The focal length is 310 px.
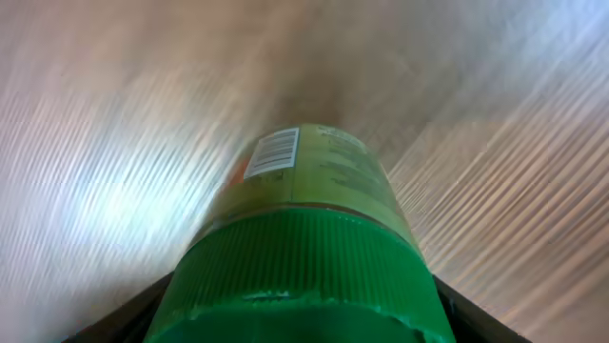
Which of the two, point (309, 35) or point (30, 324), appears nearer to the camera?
point (309, 35)

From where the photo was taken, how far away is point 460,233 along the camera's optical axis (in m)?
0.188

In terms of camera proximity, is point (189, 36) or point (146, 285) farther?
point (146, 285)

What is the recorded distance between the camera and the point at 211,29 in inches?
5.56

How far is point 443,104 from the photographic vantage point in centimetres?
15.9

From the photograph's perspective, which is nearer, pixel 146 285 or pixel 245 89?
pixel 245 89

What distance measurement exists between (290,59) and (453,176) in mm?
110

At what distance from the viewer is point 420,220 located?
0.184m

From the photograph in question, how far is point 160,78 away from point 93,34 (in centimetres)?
3.3

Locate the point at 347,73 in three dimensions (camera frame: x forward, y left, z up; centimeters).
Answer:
(15.1, -2.3, 4.7)

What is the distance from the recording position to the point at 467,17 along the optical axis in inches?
5.67

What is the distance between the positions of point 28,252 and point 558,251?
0.327 metres

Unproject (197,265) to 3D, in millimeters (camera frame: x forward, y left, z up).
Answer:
(60, 20, -18)

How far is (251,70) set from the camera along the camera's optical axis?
0.149m

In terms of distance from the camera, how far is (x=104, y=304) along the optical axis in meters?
0.196

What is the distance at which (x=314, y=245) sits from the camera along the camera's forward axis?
0.182 feet

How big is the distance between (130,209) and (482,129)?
0.651 ft

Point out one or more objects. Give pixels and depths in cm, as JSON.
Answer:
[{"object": "green-lidded jar", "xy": [304, 210], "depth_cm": 6.4}]
